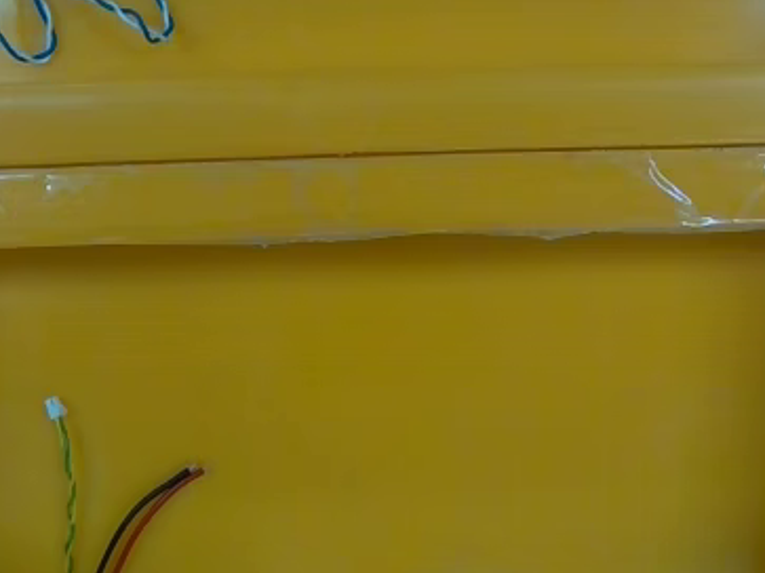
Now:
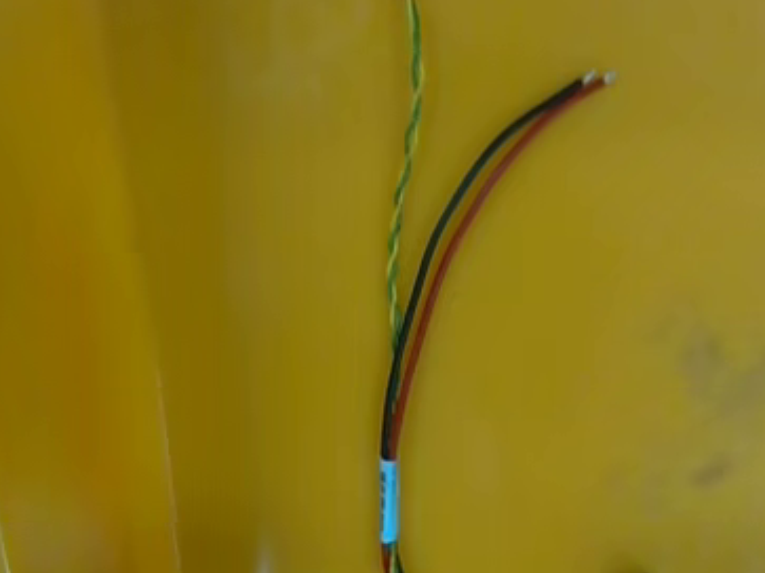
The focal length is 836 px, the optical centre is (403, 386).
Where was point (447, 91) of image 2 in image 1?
[96, 478]
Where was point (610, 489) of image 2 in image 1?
out of view
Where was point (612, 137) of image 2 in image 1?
[217, 505]
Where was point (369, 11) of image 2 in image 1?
[33, 429]
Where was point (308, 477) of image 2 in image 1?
out of view
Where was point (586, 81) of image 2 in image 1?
[191, 470]
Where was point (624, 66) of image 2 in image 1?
[218, 460]
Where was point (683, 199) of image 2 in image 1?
[273, 542]
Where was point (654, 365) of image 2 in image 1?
out of view
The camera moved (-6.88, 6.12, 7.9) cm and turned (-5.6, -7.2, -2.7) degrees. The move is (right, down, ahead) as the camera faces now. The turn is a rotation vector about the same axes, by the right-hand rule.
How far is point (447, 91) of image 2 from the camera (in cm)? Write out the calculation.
In image 1: (96, 478)
Lens distortion: small
Corrected for the turn = (96, 478) rotated by (5.6, 7.2, 2.7) degrees = (210, 382)
Shift in y = 382 - 91 = 291 px
Pixels from centre = 382 - 386 = -4 px
Depth = (focal length · move down - pixels from centre · move ahead) / shift = (836 · 6.12 - (-4) · 7.9) / 291 = (5116.32 - (-31.6)) / 291 = 5147.92 / 291 = 17.7 cm
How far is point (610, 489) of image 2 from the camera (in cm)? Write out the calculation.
In image 1: out of view, so can't triangulate
Depth ≈ 20.5 cm
